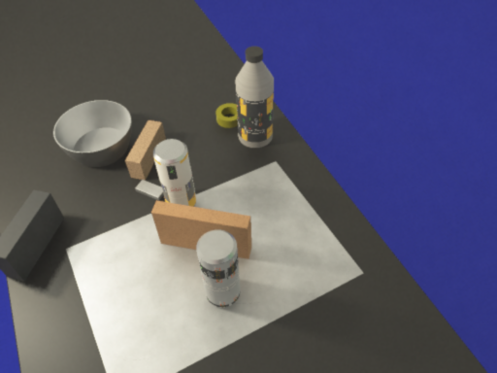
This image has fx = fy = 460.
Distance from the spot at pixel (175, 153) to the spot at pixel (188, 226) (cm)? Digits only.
11.3

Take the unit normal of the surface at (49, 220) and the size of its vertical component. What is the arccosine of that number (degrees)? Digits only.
90

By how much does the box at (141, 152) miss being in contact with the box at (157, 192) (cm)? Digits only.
0.6

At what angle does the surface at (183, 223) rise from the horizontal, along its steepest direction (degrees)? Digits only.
90

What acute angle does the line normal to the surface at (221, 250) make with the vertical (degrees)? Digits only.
0

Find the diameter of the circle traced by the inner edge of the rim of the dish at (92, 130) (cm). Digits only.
13.9

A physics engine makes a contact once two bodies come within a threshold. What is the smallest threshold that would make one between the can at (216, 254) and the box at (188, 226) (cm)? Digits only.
3.7

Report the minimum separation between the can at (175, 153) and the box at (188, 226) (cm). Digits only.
4.0

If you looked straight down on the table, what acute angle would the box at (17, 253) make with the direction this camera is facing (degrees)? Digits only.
16

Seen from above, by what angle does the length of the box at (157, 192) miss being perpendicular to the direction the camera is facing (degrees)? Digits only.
27

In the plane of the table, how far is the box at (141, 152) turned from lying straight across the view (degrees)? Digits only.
76

